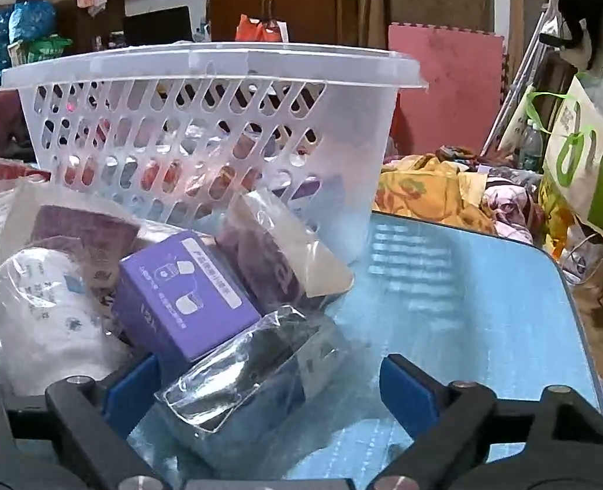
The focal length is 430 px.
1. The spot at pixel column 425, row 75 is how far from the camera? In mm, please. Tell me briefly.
Roughly 2468 millimetres.
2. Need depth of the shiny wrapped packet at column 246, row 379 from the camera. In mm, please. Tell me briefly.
Estimated at 121 millimetres.
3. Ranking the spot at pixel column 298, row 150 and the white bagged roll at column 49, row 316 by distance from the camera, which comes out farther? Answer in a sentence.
The spot at pixel column 298, row 150 is farther.
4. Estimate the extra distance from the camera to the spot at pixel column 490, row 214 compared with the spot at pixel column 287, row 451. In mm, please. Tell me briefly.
By about 773 millimetres.
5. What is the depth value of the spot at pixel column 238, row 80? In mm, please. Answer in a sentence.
It's 211 millimetres away.
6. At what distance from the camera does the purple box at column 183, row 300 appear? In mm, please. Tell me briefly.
134 millimetres from the camera.
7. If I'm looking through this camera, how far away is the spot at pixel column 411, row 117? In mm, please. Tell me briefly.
Somewhere near 2599 millimetres.
